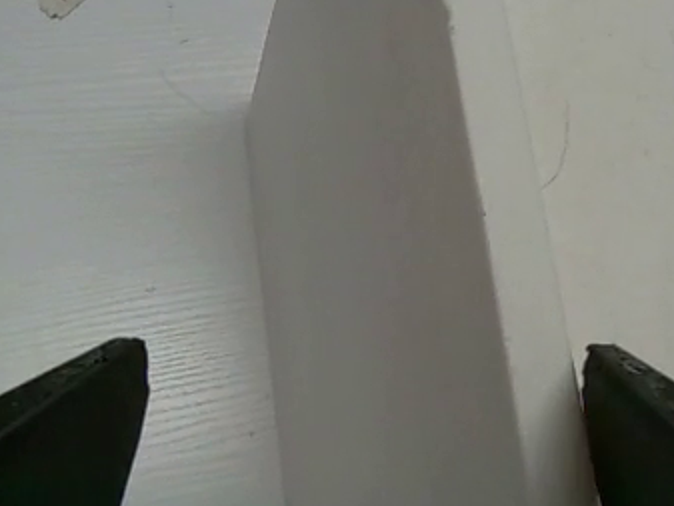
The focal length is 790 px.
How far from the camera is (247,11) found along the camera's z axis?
458 millimetres

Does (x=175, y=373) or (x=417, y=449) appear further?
(x=175, y=373)

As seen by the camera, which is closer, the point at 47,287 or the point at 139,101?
the point at 47,287

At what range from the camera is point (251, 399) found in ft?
1.31

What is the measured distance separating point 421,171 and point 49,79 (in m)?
0.31

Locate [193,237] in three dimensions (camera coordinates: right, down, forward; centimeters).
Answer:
(-7.4, -0.8, 41.5)

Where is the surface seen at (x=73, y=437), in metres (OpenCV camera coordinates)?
(-0.040, 0.028, 0.120)

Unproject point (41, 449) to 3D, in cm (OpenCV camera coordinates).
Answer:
(-4.0, 2.7, 11.0)

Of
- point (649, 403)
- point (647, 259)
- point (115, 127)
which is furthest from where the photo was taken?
point (115, 127)

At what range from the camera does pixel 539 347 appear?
139 millimetres

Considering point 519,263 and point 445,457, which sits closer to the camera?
point 519,263

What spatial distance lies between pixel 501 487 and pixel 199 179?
0.31 m

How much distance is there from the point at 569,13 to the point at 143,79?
0.28 meters

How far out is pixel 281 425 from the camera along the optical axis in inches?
15.13

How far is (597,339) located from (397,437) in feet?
0.19

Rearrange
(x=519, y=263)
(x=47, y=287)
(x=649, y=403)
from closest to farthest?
(x=649, y=403)
(x=519, y=263)
(x=47, y=287)

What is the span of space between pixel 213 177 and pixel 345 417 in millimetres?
205

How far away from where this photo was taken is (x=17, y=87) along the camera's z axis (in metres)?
0.42

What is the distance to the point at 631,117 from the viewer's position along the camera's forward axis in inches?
8.01

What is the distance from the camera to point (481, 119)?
0.491 ft

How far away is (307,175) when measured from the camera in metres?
0.29

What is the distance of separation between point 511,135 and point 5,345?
0.31 metres

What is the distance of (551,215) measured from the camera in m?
0.19
